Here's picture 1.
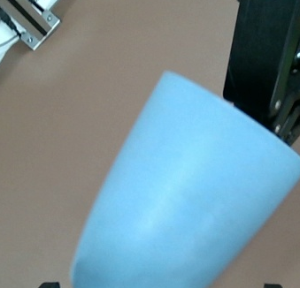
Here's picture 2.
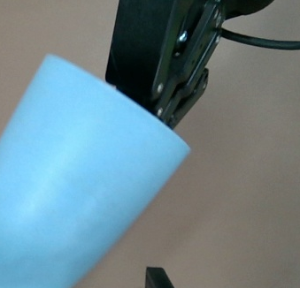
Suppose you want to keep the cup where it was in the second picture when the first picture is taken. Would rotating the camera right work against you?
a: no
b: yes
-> a
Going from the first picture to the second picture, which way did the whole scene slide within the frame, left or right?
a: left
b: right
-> a
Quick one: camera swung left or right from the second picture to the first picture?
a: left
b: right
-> a
